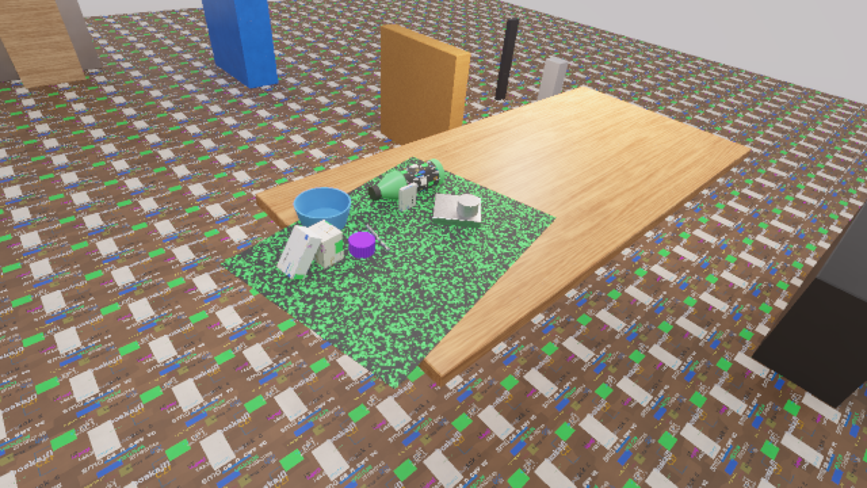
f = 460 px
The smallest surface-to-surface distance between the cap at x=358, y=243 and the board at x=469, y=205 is 132 millimeters.
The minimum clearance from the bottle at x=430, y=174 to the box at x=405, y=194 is 9 millimeters.
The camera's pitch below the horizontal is 39°.
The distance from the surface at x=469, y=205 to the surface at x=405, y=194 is 126 millimeters.
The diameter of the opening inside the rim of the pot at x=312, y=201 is 96 millimeters.
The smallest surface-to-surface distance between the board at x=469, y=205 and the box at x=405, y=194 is 38 millimeters.
